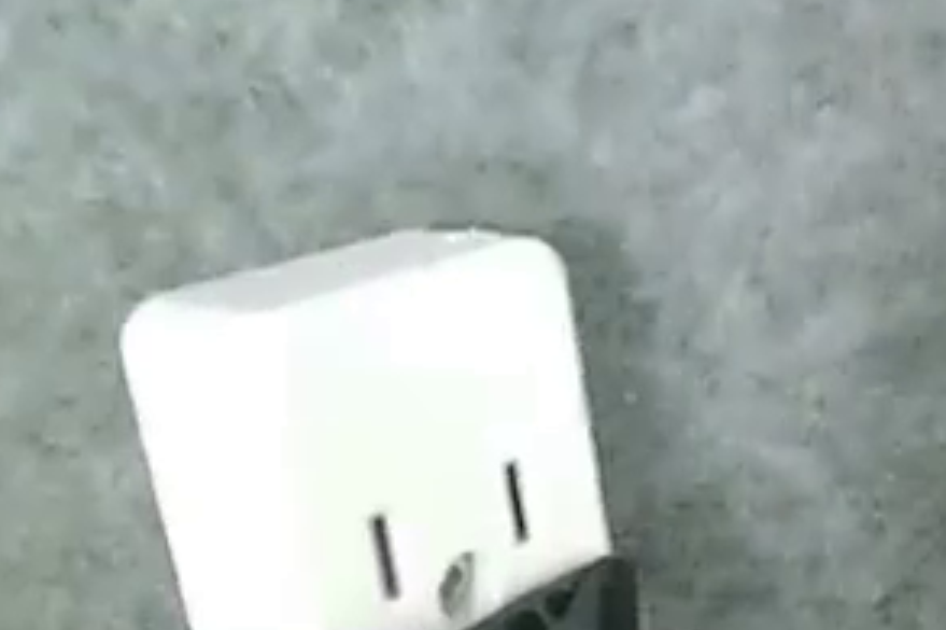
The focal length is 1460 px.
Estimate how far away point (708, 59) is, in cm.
12.8
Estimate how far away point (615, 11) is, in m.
0.125
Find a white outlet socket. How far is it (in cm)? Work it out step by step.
Pixel: (366, 466)
Edges: (169, 544), (592, 436)
Size in pixels = √((592 − 169)² + (544 − 436)²) = 437 px
Physical size ≈ 3.4 cm
Distance = focal length × physical size / size in pixels = 1460 × 3.4 / 437 = 11.4 cm
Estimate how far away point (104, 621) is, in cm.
12.0
